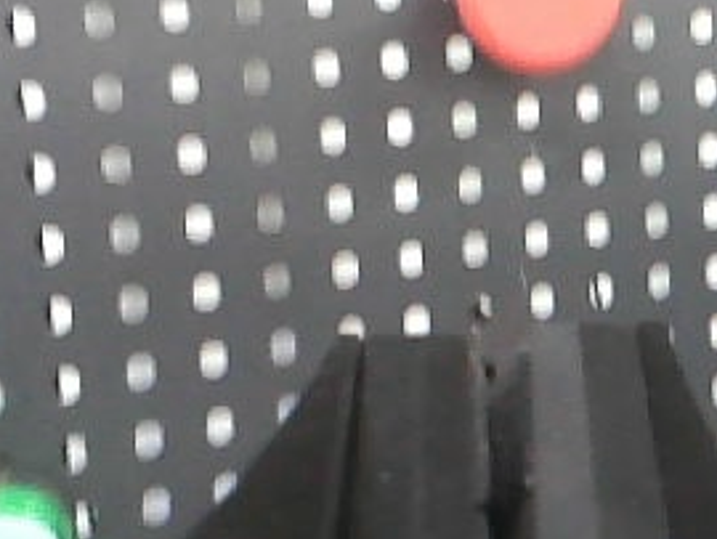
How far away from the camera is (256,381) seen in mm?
309

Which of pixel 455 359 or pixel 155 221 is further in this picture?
pixel 155 221

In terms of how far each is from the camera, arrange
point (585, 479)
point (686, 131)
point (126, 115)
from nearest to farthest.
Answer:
point (585, 479) → point (126, 115) → point (686, 131)

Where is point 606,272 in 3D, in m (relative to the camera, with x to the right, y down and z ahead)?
(0.061, 0.001, 0.322)

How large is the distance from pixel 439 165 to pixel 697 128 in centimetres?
6.7

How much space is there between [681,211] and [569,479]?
9.49 inches

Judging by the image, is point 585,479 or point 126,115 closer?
point 585,479

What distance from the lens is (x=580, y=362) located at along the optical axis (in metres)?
0.105

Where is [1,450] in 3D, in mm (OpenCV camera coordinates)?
(-76, 38, 303)

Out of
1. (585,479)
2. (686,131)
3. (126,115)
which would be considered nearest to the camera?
(585,479)

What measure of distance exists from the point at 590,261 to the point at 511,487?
22.9cm

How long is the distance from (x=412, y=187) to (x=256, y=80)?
44 millimetres

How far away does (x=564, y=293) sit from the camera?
1.053 ft

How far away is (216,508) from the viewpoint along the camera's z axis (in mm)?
89

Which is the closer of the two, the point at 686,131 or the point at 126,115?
the point at 126,115

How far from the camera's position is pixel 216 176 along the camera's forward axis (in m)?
0.296

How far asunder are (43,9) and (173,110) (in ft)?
0.113

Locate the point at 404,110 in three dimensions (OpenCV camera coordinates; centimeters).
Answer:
(1.1, -3.6, 30.0)

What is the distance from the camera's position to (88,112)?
28.8cm

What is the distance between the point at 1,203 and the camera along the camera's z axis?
28.9 centimetres

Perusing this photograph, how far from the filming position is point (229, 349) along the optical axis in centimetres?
30.6

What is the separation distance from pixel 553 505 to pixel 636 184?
237mm

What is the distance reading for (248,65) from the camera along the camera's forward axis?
11.42 inches
